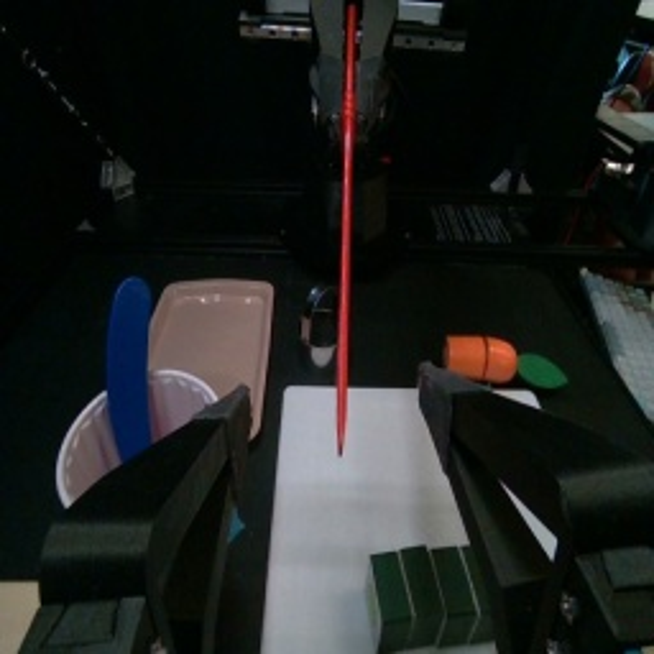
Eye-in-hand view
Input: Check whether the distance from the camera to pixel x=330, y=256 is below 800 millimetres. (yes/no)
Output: yes
